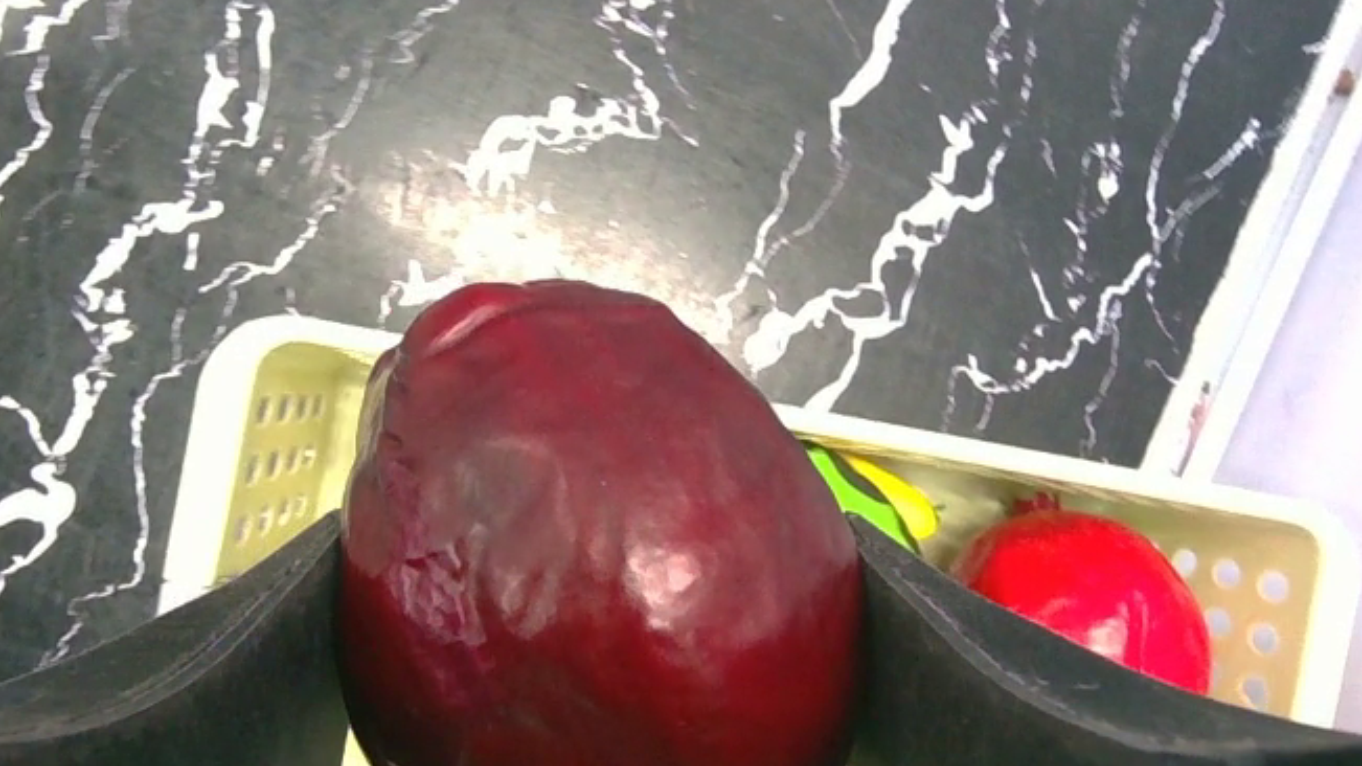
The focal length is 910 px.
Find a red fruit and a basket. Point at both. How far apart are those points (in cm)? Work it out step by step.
Red fruit: pixel (601, 578), depth ~ 10.2 cm
Basket: pixel (1260, 553), depth ~ 25.2 cm
Offset across the image ~ 18.5 cm
Depth offset = 25.2 - 10.2 = 15.0 cm
Straight-line distance = sqrt(offset across the image**2 + depth offset**2) = sqrt(18.5**2 + 15.0**2) = 23.8 cm
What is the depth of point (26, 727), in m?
0.062
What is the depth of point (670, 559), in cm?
10.3
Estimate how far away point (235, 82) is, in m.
0.285
